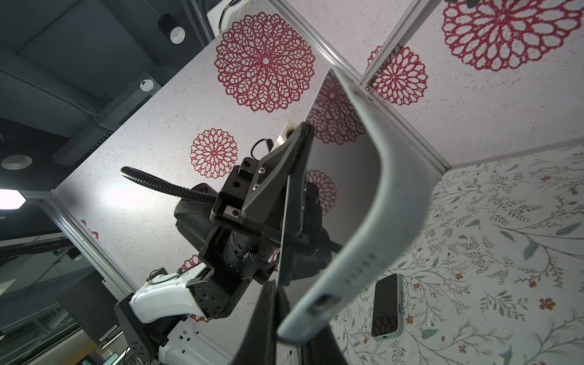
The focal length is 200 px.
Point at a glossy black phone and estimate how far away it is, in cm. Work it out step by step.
Pixel: (386, 326)
Endpoints: (386, 277), (386, 338)
Apparent span = 338 - 277 = 61 px
Physical span ≈ 14.1 cm
Depth = focal length * physical span / apparent span = 200 * 14.1 / 61 = 46.2 cm
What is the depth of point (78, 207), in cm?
68.2
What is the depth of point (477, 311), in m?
0.33
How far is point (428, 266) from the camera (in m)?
0.48
